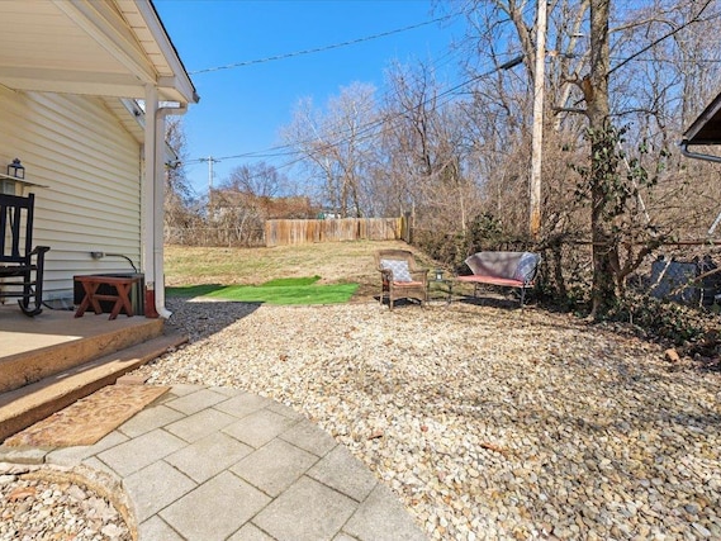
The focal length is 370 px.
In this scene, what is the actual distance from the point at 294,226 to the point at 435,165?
7.23 m

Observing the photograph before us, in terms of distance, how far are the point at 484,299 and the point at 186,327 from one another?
4545 millimetres

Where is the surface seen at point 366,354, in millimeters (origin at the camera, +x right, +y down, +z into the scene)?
(55, 731, 3234)

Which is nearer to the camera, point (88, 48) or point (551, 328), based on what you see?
point (88, 48)

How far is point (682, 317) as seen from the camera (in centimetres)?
359

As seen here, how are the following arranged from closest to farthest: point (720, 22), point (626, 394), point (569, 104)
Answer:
point (626, 394) → point (720, 22) → point (569, 104)

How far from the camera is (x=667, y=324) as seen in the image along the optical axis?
3.67 m

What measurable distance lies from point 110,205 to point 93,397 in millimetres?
4209

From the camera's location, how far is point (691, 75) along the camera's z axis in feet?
34.6

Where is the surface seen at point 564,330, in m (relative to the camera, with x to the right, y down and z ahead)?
(2.29, 0.67, 4.17)

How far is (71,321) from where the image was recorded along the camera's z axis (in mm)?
3358

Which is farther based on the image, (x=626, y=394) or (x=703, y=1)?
(x=703, y=1)

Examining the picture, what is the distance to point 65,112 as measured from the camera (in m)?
4.64

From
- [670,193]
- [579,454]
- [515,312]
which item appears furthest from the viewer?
[515,312]

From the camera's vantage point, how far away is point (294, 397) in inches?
95.8

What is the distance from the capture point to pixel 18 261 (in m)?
3.31

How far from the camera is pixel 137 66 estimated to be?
10.9ft

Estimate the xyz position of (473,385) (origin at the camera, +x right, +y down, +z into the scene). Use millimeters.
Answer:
(799, 818, 2627)

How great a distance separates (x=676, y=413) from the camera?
2.26 metres

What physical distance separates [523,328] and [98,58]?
5028mm

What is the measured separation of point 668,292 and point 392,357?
3043 millimetres

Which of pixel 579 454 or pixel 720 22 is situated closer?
pixel 579 454

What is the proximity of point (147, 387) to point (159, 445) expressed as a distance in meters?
0.84
